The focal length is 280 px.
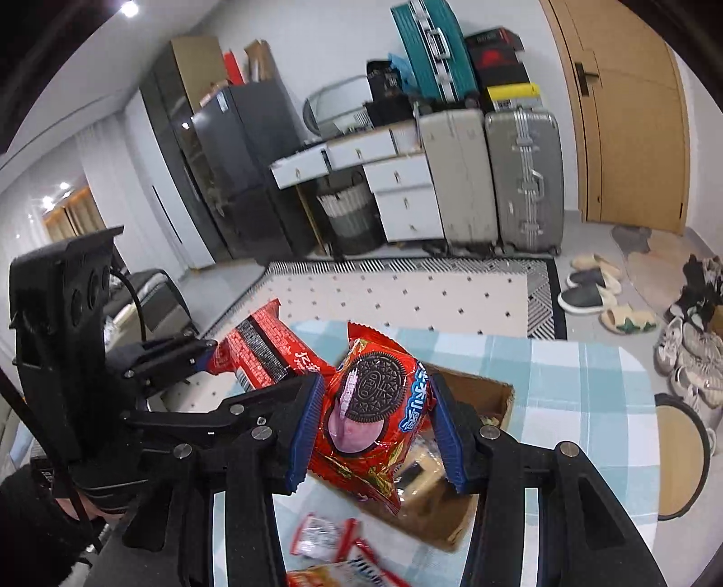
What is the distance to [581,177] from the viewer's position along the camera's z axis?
1320mm

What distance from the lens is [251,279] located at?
90.30 inches

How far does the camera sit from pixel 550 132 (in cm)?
91.4

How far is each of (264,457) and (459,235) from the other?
163.8cm

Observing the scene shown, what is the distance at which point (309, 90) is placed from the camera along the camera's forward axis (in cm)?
159.7

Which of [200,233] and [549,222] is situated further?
[200,233]

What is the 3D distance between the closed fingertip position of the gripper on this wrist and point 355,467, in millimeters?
39

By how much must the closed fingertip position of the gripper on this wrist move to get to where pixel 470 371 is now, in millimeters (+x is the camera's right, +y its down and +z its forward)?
(150, 57, 279)

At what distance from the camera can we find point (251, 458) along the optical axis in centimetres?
6.5

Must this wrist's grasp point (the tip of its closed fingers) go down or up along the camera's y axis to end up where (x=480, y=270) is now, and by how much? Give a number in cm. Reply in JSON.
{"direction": "up", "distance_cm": 26.2}

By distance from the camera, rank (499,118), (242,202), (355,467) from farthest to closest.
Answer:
(242,202) > (499,118) > (355,467)

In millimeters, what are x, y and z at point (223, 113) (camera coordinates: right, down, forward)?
(-1109, -1475, 1444)

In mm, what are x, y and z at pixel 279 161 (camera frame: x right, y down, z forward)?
(-647, -1041, 1648)

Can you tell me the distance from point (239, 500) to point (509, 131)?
58.47 inches

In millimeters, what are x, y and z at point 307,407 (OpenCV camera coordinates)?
(-24, 34, 93)

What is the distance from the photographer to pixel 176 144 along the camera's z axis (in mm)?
1866

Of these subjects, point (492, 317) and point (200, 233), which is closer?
point (492, 317)

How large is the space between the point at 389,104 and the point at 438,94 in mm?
279

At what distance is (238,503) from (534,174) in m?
1.511

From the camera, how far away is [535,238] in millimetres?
1310

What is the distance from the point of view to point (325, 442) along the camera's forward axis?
113 mm

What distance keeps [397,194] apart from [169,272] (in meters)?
3.220

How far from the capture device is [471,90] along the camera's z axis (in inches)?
39.49

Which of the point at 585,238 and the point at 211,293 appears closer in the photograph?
the point at 585,238

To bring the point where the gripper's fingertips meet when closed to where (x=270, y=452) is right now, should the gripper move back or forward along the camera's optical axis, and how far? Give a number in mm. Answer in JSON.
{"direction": "back", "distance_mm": 57}

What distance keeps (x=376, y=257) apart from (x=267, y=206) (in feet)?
3.132

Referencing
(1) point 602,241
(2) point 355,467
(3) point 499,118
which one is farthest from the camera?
(1) point 602,241
